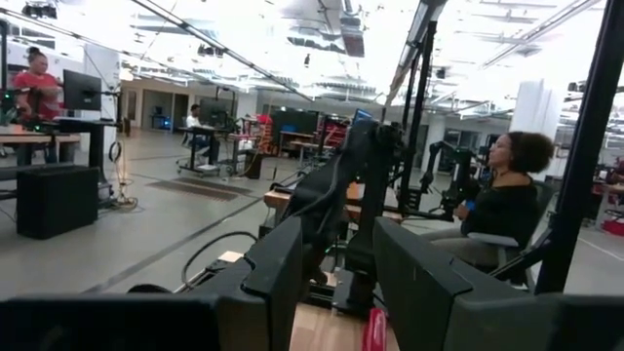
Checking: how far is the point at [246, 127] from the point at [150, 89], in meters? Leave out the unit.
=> 1.848
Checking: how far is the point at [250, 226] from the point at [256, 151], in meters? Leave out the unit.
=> 2.255
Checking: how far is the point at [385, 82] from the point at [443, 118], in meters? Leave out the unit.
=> 1.086
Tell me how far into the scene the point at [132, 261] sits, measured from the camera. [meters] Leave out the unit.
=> 2.597
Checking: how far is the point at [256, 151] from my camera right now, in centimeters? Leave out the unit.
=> 574.4
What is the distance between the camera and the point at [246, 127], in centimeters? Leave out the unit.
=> 575.4
